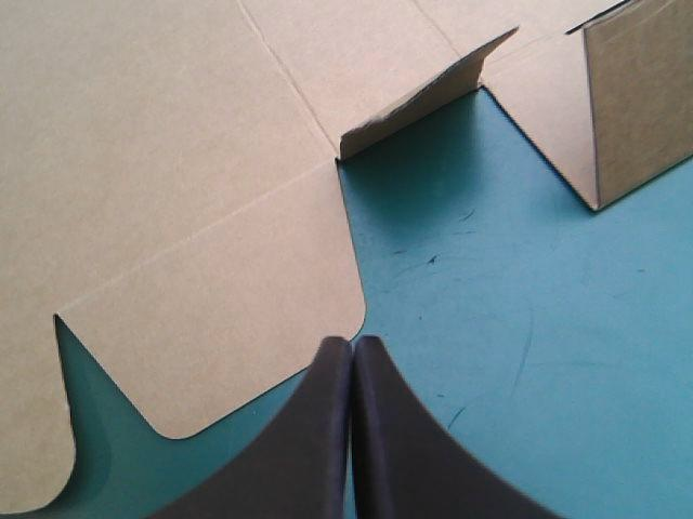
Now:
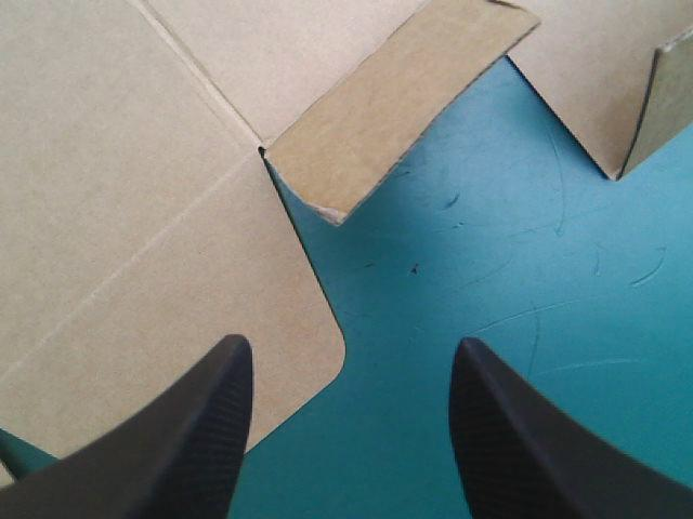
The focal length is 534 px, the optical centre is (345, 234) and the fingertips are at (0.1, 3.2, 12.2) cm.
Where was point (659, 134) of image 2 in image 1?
[618, 153]
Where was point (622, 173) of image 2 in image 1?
[600, 200]
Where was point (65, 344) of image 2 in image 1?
[153, 272]
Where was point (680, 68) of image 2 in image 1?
[608, 59]
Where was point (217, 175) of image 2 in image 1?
[299, 170]
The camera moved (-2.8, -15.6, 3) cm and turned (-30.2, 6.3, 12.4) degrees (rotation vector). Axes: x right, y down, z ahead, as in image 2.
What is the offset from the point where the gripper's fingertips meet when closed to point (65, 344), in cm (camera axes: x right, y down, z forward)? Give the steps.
In image 1: (153, 272)
Lens distortion: small
With the camera's turn undone = (153, 272) rotated by (30.2, -6.3, -12.4) degrees = (43, 25)
Parallax in y = 25 - 344 = -319 px
Pixels from centre = 25 - 234 = -209 px
Depth = (focal length · move down - pixels from centre · move ahead) / parallax = (534 · (-15.6) - (-209) · 3) / (-319) = (-8330.4 - (-627)) / (-319) = -7703.4 / (-319) = 24.1 cm
Right of the camera ≈ -12.5 cm
Down from the camera ≈ 4.9 cm
From the fingertips = (right, down, depth) - fingertips = (-12.5, 4.9, 24.1) - (0.1, 3.2, 12.2) = (-12.6, 1.7, 11.9) cm
Between the fingers? no
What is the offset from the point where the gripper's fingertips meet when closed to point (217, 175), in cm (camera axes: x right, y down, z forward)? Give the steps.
In image 1: (299, 170)
Lens distortion: small
With the camera's turn undone = (299, 170) rotated by (30.2, -6.3, -12.4) degrees = (167, -148)
Parallax in y = -148 - 175 = -323 px
Pixels from centre = -148 - 234 = -382 px
Depth = (focal length · move down - pixels from centre · move ahead) / parallax = (534 · (-15.6) - (-382) · 3) / (-323) = (-8330.4 - (-1146)) / (-323) = -7184.4 / (-323) = 22.2 cm
Right of the camera = (x - centre x) · depth / focal length = (217 - 345) · 22.2 / 534 = -5.3 cm
Down from the camera = (y - centre y) · depth / focal length = (175 - 234) · 22.2 / 534 = -2.5 cm
From the fingertips = (right, down, depth) - fingertips = (-5.3, -2.5, 22.2) - (0.1, 3.2, 12.2) = (-5.4, -5.7, 10.0) cm
Between the fingers? no
